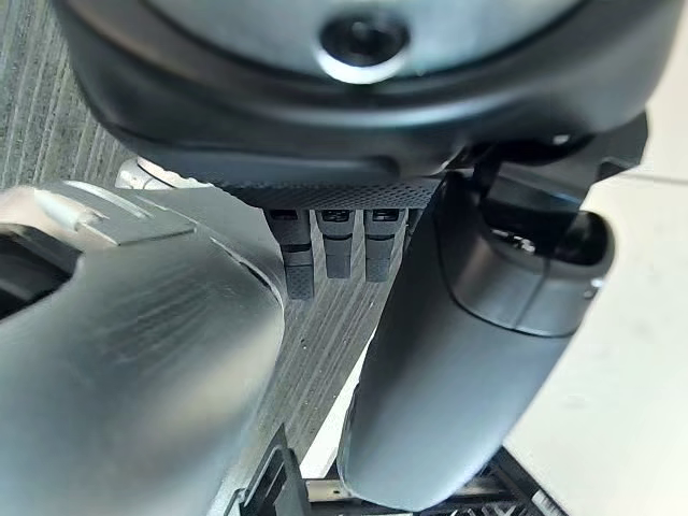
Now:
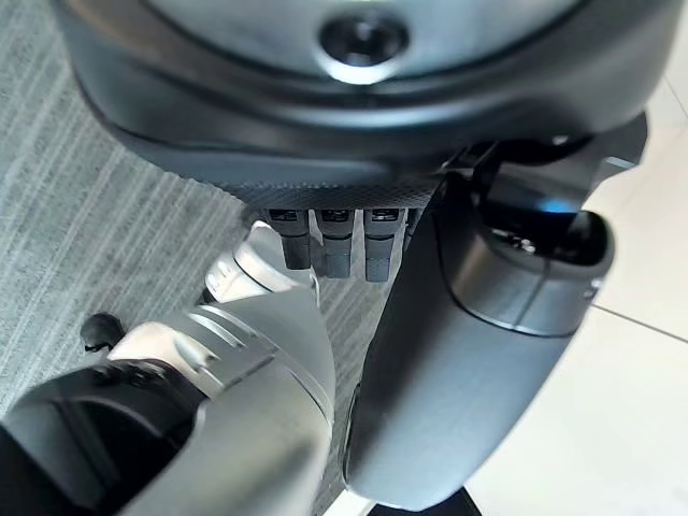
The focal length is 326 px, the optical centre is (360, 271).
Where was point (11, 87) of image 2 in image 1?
out of view
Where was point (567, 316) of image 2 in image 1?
on the gripper
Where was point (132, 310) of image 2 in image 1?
hidden
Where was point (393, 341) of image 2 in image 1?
on the gripper
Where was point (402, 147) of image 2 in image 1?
on the gripper
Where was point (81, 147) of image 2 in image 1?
out of view
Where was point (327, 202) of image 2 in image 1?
on the gripper
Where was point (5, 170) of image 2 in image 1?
out of view
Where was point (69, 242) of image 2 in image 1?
out of view
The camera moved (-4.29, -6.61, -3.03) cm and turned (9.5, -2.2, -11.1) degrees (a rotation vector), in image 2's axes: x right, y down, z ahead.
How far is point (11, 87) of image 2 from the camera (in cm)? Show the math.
In image 1: out of view, so can't triangulate
Estimated depth ≈ 46.7 cm
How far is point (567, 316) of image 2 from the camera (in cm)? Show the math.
In image 1: it moves with the camera, so can't triangulate
Estimated depth ≈ 5.4 cm
